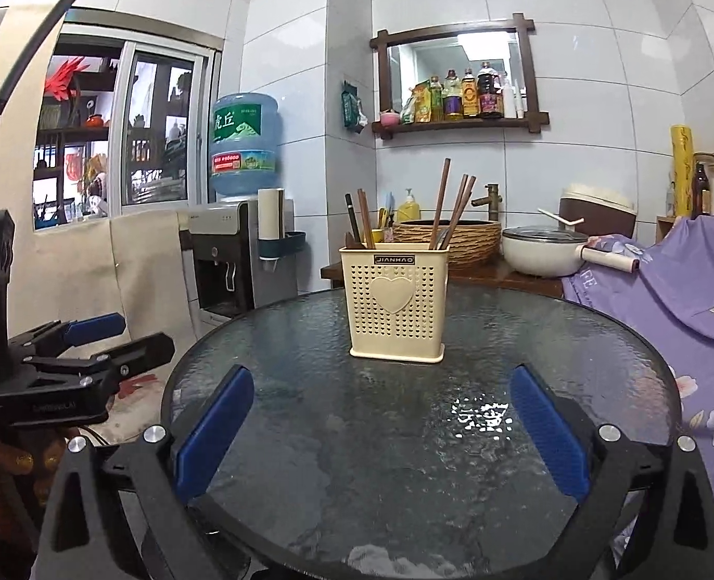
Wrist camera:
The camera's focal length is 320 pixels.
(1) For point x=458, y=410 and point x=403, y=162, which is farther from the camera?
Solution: Point x=403, y=162 is further.
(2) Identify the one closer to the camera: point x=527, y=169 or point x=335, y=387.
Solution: That's point x=335, y=387.
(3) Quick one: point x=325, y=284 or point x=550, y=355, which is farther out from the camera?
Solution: Point x=325, y=284, it's more distant.
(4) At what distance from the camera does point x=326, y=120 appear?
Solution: 1.059 metres.
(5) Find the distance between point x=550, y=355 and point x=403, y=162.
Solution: Close to 1.174 metres.
